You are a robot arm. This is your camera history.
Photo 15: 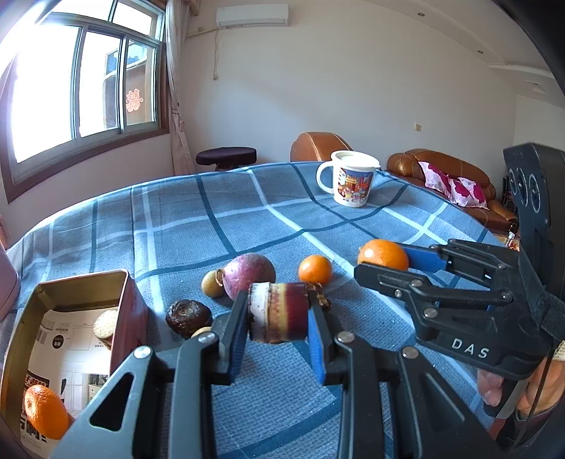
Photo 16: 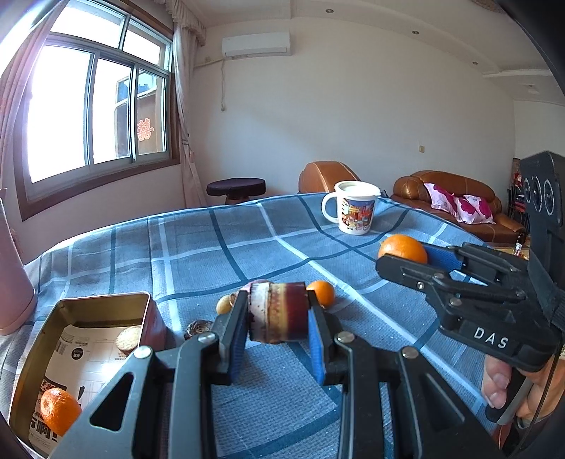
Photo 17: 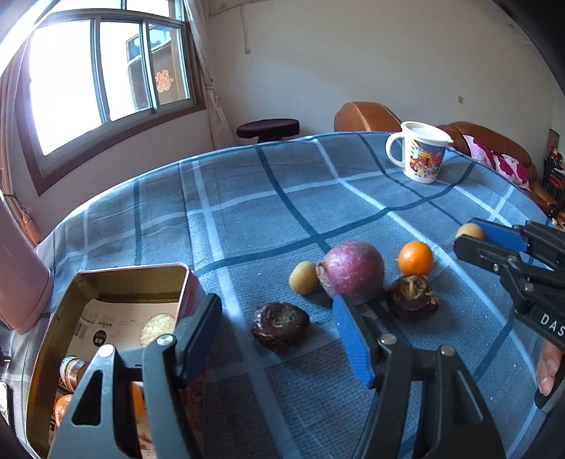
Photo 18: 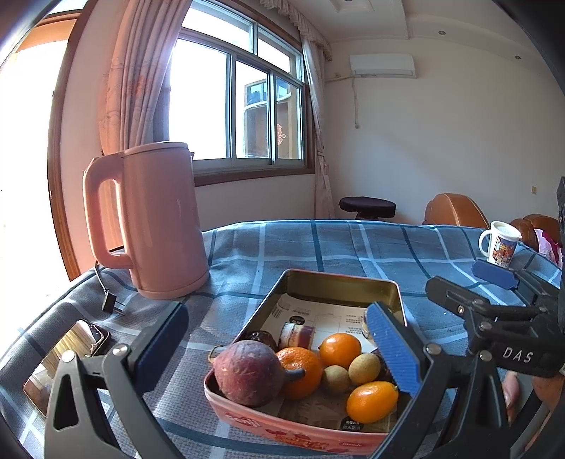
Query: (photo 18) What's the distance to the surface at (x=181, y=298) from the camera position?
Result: 0.29 meters.
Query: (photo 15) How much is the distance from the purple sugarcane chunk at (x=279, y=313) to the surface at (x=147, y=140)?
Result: 2.08 meters.
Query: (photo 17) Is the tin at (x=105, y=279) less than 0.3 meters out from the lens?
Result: Yep.
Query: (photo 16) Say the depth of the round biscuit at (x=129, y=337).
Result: 0.15 meters.
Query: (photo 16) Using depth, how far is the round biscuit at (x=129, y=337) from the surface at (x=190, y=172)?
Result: 2.33 meters.
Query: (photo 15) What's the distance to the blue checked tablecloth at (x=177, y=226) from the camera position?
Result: 0.31 meters.
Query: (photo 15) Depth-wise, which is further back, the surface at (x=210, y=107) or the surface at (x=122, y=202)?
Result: The surface at (x=210, y=107).
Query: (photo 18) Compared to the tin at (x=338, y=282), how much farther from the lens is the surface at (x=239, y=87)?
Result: 1.07 meters.
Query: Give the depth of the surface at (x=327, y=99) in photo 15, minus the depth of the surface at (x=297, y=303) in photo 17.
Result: 1.82 meters.
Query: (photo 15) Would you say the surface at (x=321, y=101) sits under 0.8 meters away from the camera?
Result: Nope.
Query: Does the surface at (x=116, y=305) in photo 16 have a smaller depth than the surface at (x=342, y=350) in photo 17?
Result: Nope.
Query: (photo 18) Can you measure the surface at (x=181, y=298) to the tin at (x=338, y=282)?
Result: 0.23 meters.
